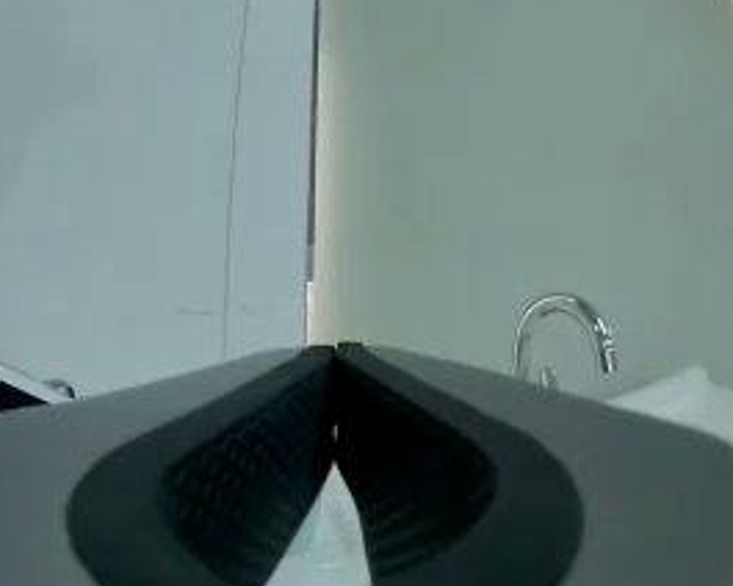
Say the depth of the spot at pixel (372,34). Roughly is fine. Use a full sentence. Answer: The estimated depth of the spot at pixel (372,34) from the camera is 26 inches.
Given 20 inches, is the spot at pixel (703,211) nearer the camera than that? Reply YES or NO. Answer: NO
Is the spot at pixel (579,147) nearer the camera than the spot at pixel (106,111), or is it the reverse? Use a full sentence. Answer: Depth-wise, of the spot at pixel (579,147) and the spot at pixel (106,111), the nearer is the spot at pixel (106,111).
